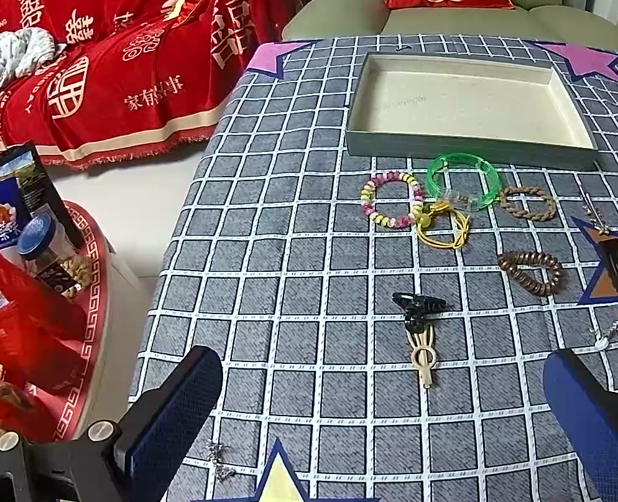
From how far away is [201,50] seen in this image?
3.402 feet

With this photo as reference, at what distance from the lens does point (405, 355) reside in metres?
0.281

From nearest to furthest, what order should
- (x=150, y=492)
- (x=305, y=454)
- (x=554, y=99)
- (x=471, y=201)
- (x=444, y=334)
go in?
(x=150, y=492) → (x=305, y=454) → (x=444, y=334) → (x=471, y=201) → (x=554, y=99)

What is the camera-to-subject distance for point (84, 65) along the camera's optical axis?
3.749 ft

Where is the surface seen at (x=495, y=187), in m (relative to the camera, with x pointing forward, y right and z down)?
(0.352, 0.187, -0.065)

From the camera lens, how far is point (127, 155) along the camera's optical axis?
1.357 metres

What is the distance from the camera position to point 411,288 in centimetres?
31.4

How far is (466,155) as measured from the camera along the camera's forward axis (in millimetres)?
377

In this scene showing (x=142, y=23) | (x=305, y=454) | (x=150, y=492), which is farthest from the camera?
(x=142, y=23)

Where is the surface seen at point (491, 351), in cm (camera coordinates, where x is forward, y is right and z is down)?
(26.7, 13.9, 8.0)

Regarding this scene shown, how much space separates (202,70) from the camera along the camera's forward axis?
1076mm

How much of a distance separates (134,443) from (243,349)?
24.3 cm

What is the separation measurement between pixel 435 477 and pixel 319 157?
0.346 metres

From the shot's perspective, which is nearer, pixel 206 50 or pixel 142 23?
pixel 206 50

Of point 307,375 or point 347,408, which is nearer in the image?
point 347,408

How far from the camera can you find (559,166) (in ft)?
1.174

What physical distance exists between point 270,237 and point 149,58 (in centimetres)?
105.9

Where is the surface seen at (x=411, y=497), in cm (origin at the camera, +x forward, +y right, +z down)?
(21.8, 6.2, 17.1)

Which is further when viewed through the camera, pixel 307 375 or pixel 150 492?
pixel 307 375

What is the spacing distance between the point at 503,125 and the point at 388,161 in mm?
163

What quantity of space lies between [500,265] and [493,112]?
247 mm

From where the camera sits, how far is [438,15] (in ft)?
2.978

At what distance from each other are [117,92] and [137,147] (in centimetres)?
23.6
